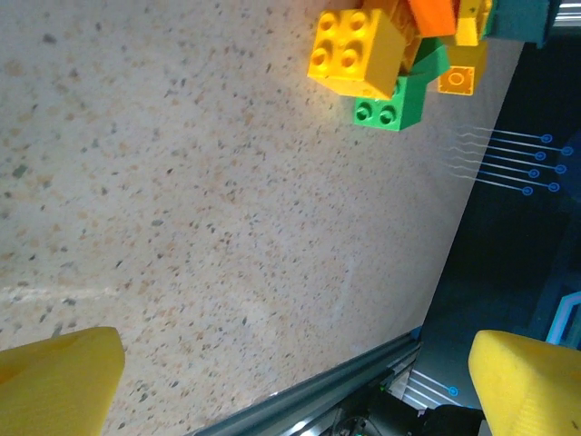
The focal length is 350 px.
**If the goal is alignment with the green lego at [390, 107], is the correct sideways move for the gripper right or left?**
right

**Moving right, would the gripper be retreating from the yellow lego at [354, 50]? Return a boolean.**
false

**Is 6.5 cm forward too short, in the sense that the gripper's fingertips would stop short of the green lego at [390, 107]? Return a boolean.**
true

